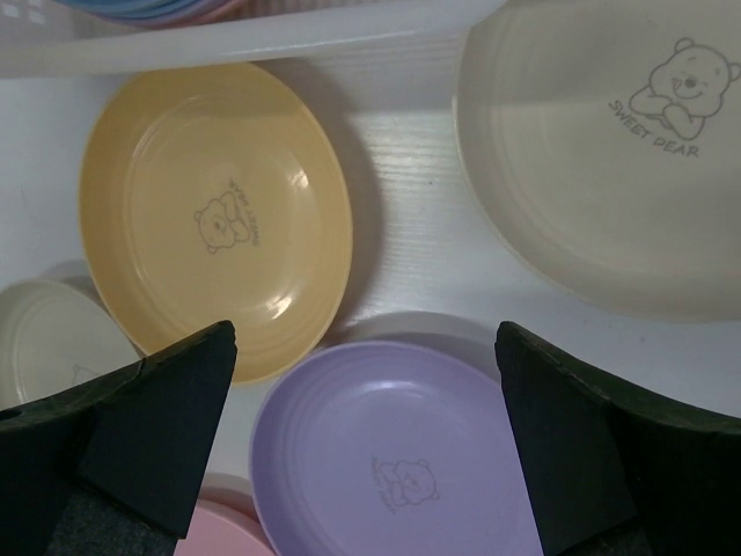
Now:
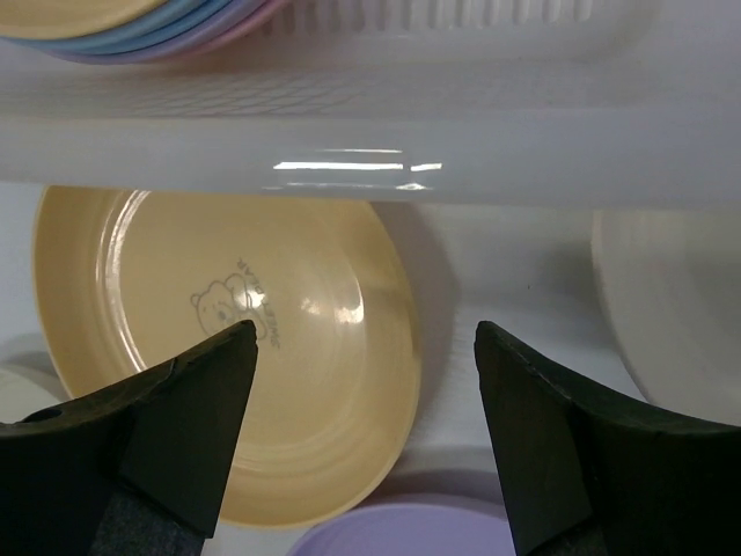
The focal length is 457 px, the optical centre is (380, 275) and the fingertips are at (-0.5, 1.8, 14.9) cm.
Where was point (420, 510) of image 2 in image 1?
[375, 345]
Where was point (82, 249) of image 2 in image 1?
[117, 175]
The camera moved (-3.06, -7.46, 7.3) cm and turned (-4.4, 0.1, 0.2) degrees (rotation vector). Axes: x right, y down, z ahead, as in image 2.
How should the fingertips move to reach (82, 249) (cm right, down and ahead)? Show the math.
In image 1: (117, 175)
Lens distortion: small
Without the rotation = (117, 175) rotated by (4.4, -0.1, -0.2) degrees = (110, 138)
Disparity in y = 138 - 249 = -111 px
Pixels from centre = 138 - 275 = -137 px
Depth = (focal length * move down - pixels from centre * move ahead) / disparity = (457 * (-7.46) - (-137) * 7.3) / (-111) = (-3409.22 - (-1000.1)) / (-111) = -2409.12 / (-111) = 21.7 cm
Right of the camera ≈ -14.3 cm
Down from the camera ≈ -1.3 cm
From the fingertips = (right, down, depth) - fingertips = (-14.3, -1.3, 21.7) - (-0.5, 1.8, 14.9) = (-13.8, -3.1, 6.8) cm
Is that point where the fingertips would close? no
